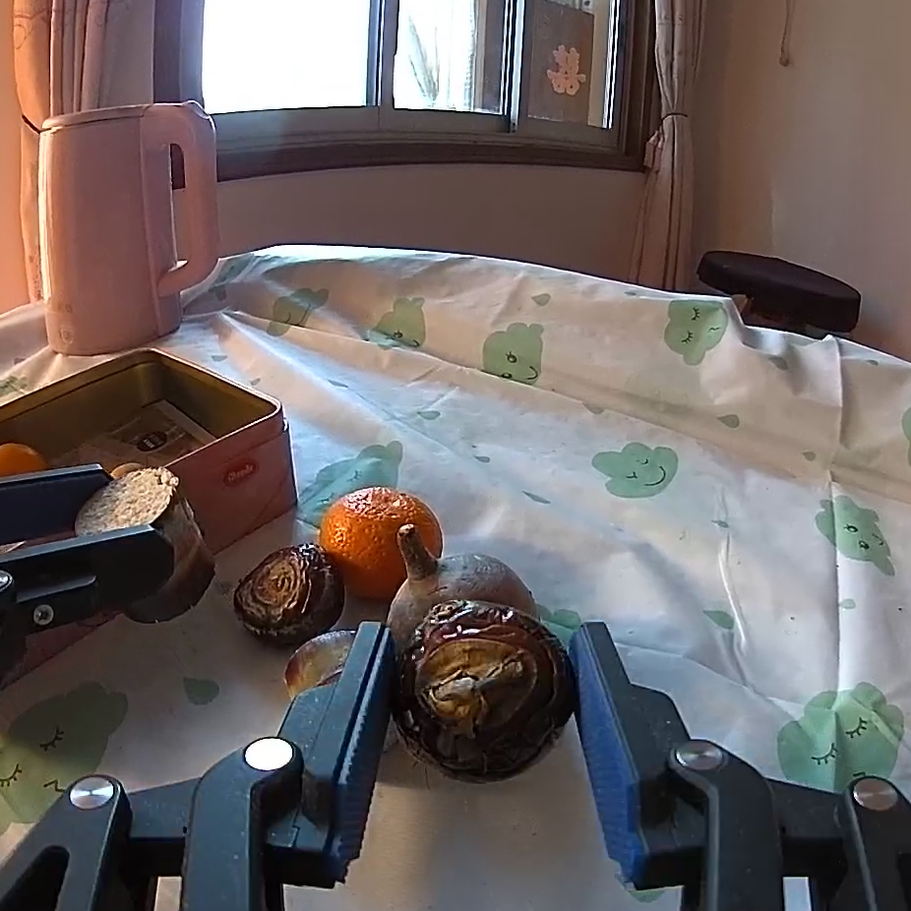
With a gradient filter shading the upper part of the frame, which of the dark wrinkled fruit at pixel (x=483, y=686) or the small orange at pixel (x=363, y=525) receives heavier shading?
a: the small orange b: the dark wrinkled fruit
a: the small orange
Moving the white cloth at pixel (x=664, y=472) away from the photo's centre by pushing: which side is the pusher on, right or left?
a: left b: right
a: left
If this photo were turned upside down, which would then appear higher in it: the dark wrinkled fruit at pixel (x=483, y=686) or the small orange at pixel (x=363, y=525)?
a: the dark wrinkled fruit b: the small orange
a: the dark wrinkled fruit
